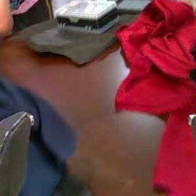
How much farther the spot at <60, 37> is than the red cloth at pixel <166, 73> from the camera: 10.3 inches.
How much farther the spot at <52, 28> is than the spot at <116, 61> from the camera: 8.1 inches.
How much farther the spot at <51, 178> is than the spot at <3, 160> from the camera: 7.5 inches.
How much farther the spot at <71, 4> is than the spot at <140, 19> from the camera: 4.6 inches.
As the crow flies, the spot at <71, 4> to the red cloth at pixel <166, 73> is 16.5 inches.
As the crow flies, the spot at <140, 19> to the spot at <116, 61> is 5.7 inches.
